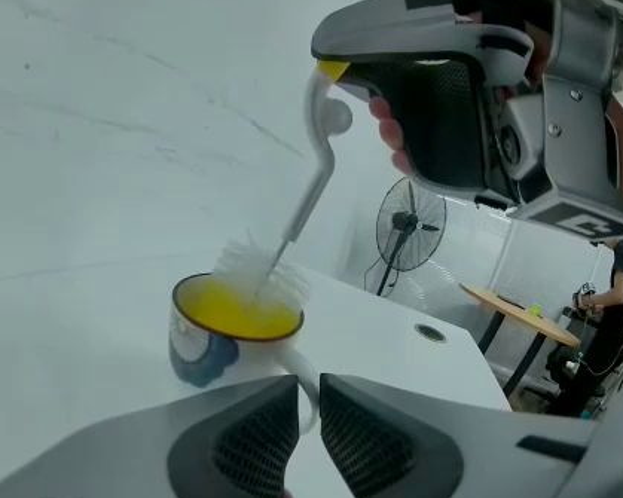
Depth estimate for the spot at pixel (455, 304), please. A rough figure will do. Roughly 1.99m.
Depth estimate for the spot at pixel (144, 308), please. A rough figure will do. Roughly 0.23m.
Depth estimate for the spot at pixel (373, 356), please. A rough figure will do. Roughly 0.28m.
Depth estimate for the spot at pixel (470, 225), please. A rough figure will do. Roughly 1.88m.
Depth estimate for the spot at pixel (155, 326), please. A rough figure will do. Roughly 0.21m.
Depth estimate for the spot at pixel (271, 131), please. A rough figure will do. Roughly 0.55m.
